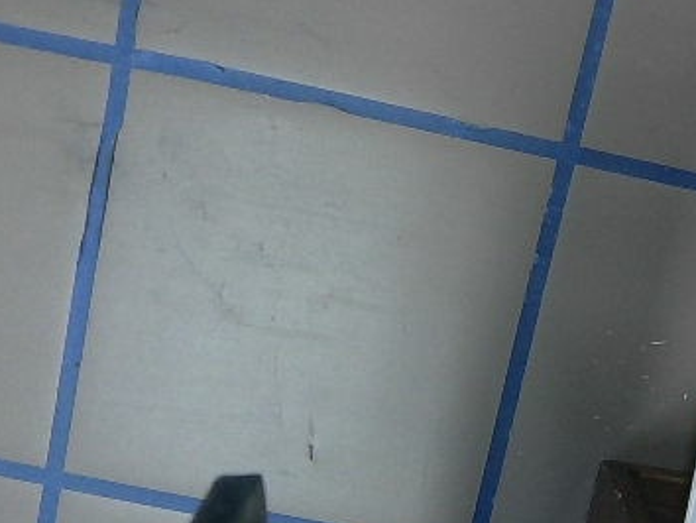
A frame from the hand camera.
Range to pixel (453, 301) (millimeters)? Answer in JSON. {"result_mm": 499}
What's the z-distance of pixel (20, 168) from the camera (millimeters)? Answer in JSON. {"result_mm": 511}
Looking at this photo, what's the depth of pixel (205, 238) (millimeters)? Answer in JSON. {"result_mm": 507}
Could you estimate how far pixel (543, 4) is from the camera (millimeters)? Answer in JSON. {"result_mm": 471}
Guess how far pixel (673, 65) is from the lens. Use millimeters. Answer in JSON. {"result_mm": 468}
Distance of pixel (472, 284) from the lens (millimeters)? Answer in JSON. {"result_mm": 496}
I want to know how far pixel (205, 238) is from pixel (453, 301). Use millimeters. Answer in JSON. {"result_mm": 137}
